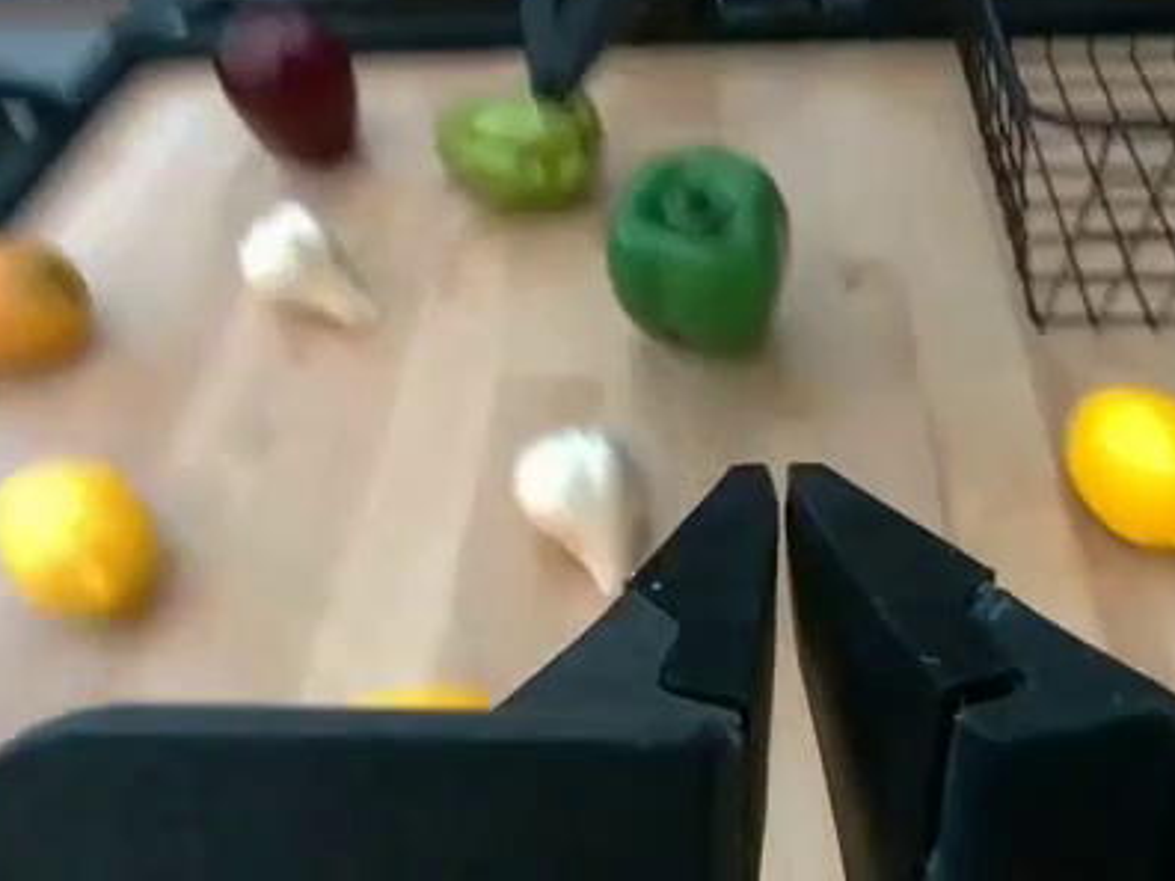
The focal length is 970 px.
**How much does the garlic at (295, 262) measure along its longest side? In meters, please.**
Approximately 0.06 m

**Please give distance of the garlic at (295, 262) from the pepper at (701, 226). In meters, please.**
Approximately 0.20 m

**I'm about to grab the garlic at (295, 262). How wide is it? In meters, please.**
Approximately 0.04 m

